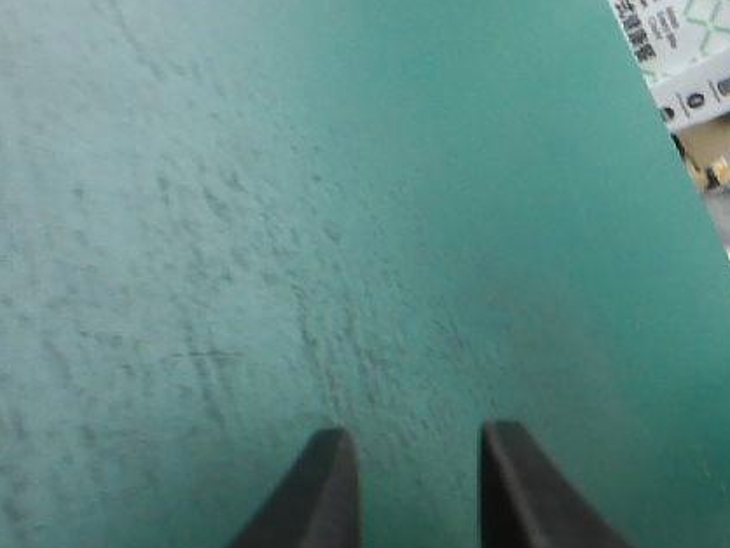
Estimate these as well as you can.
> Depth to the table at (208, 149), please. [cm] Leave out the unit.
30.8
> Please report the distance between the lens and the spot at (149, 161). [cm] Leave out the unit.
28.4
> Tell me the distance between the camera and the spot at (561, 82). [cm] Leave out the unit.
64.7
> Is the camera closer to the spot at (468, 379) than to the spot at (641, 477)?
Yes.
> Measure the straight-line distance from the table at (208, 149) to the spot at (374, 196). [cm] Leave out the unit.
9.2
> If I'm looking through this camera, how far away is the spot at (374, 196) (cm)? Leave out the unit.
37.8
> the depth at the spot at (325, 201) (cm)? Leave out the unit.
34.9
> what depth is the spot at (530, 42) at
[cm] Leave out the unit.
62.9
